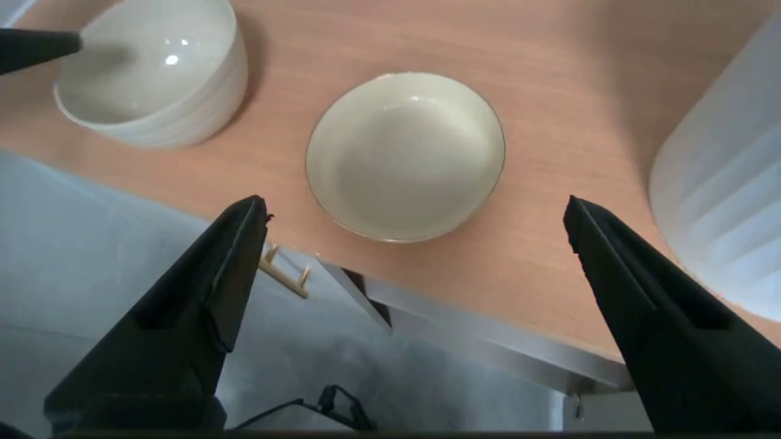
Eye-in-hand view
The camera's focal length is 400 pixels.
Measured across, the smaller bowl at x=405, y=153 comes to 15 centimetres.
